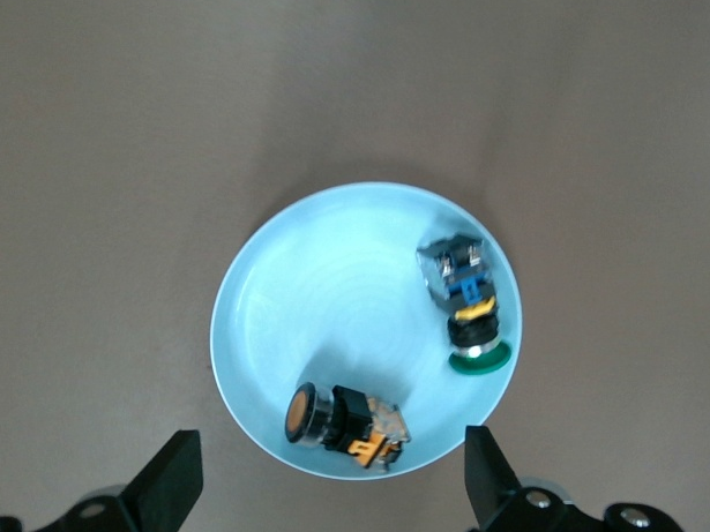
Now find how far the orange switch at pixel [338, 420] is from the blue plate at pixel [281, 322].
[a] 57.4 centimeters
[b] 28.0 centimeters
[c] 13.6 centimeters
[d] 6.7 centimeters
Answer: d
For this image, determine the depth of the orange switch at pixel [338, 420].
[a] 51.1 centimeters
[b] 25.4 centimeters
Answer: b
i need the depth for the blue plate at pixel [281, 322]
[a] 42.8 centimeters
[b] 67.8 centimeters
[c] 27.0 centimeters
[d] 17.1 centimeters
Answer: c
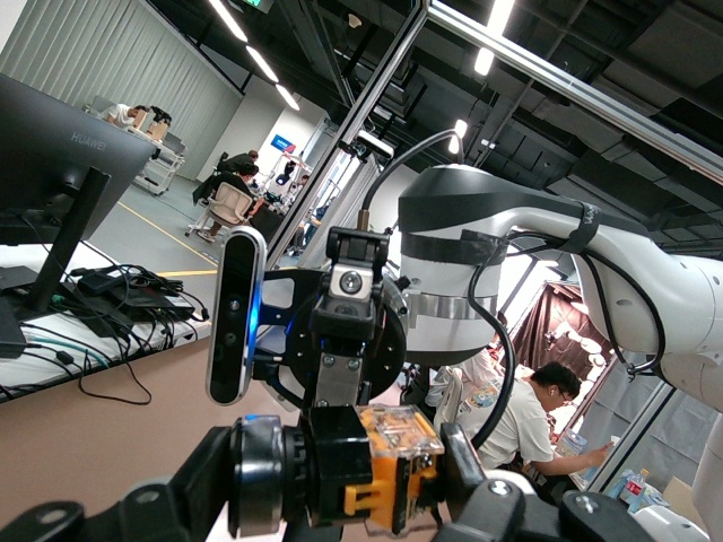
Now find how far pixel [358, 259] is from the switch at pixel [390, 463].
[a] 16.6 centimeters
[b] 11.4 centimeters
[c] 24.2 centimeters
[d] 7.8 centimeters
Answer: b
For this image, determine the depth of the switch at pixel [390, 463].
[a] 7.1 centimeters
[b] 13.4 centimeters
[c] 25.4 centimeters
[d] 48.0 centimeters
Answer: b
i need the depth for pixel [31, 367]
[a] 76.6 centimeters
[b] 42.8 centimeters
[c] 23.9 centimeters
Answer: a
